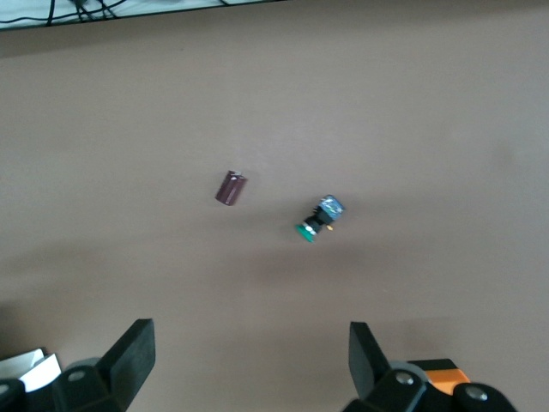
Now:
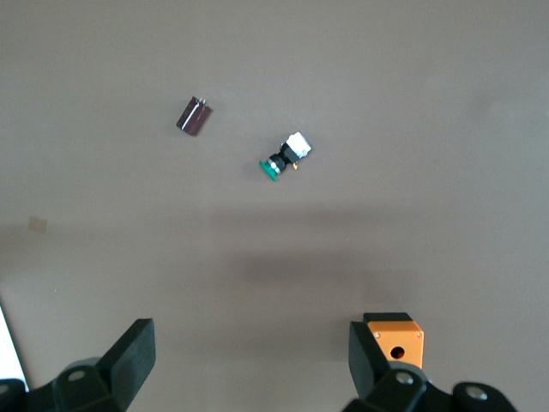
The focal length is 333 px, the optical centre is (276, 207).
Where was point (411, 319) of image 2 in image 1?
[455, 365]
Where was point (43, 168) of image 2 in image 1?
[94, 244]
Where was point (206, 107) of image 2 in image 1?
[241, 179]
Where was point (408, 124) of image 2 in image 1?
[435, 177]
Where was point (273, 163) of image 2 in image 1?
[308, 226]
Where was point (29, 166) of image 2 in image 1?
[82, 243]
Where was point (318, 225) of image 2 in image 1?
[355, 279]
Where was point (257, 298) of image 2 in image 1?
[301, 353]
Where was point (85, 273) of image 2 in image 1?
hidden
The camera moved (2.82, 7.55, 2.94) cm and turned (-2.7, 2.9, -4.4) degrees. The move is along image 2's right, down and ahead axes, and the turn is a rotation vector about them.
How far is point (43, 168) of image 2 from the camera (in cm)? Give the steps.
Match in image 1: (94, 244)
Lens distortion: small
Without the rotation = (94, 244) rotated by (2.7, -2.9, 4.4) degrees = (70, 214)
Shift in y = 214 - 168 = 46 px
Pixels from centre = 214 - 207 = 7 px
Depth = (focal length * move down - pixels from centre * move ahead) / shift = (333 * 7.55 - 7 * 2.94) / 46 = (2514.15 - 20.58) / 46 = 2493.57 / 46 = 54.2 cm
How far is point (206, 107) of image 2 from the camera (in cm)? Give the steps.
Match in image 1: (241, 179)
Lens distortion: small
Without the rotation = (241, 179) rotated by (2.7, -2.9, 4.4) degrees = (227, 160)
Shift in y = 160 - 107 = 53 px
Pixels from centre = 160 - 207 = -47 px
Depth = (focal length * move down - pixels from centre * move ahead) / shift = (333 * 7.55 - (-47) * 2.94) / 53 = (2514.15 - (-138.18)) / 53 = 2652.33 / 53 = 50.0 cm
